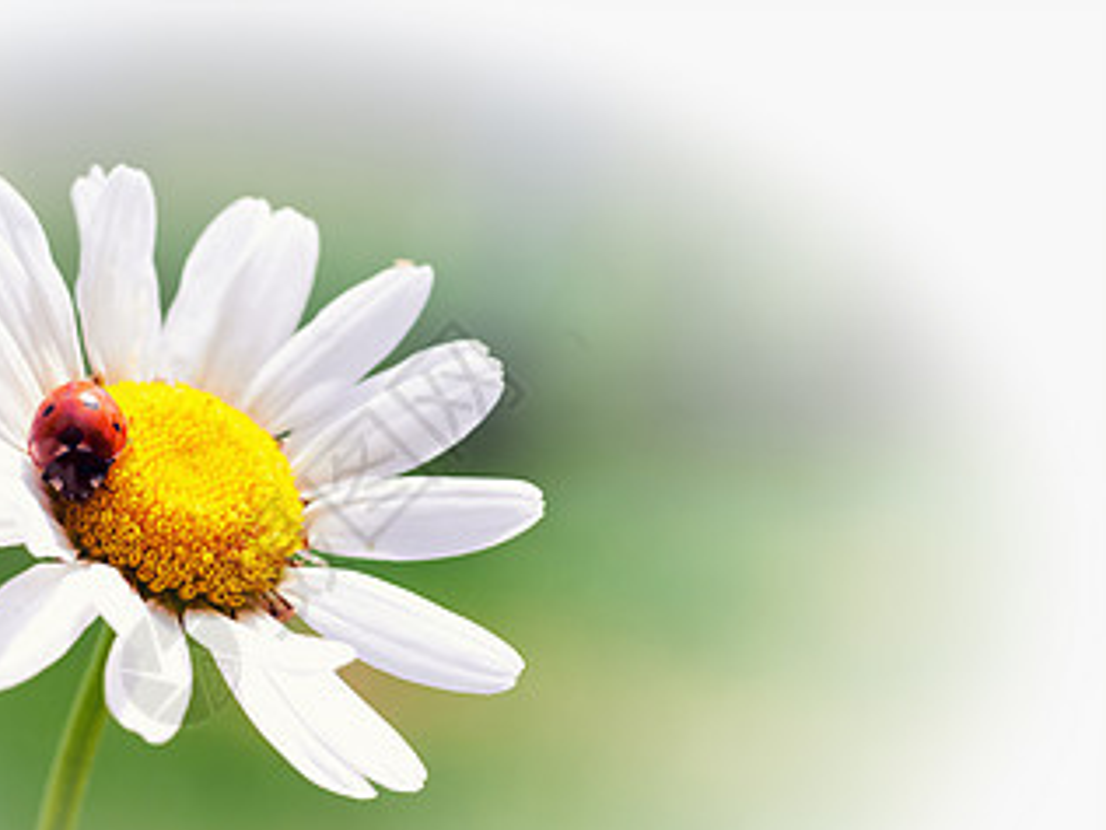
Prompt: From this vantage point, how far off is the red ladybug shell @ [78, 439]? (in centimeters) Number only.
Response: 11.4

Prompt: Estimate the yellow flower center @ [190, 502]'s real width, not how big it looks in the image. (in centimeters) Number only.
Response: 1.4

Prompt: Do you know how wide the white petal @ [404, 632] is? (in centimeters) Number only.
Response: 0.4

